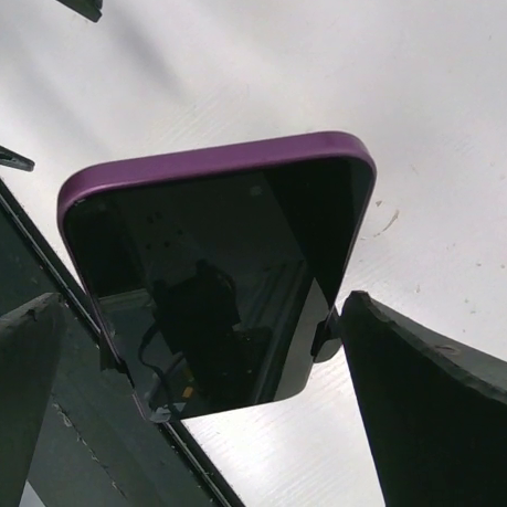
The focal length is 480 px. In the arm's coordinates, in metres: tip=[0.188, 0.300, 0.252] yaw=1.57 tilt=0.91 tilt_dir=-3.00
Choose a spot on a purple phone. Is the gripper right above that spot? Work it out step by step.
Purple phone: pixel (209, 233)
Where the gripper would land: (203, 302)
Gap right in the picture ≈ 0.009 m
Gap up in the picture ≈ 0.019 m
Picture right, in the arm's axes = (cos(yaw), sin(yaw)) = (cos(1.57), sin(1.57)) = (0.001, 1.000)
Picture up, in the arm's axes = (-sin(yaw), cos(yaw)) = (-1.000, 0.001)
Move = gap right * picture right + gap up * picture up = 0.009 * (0.001, 1.000) + 0.019 * (-1.000, 0.001) = (-0.019, 0.009) m
New position = tip + move = (0.188, 0.300) + (-0.019, 0.009) = (0.169, 0.309) m
Distance to move = sqrt((-0.019)^2 + 0.009^2) = 0.021 m
Lined up (within 0.02 m)? 0.021 >= 0.02, so no
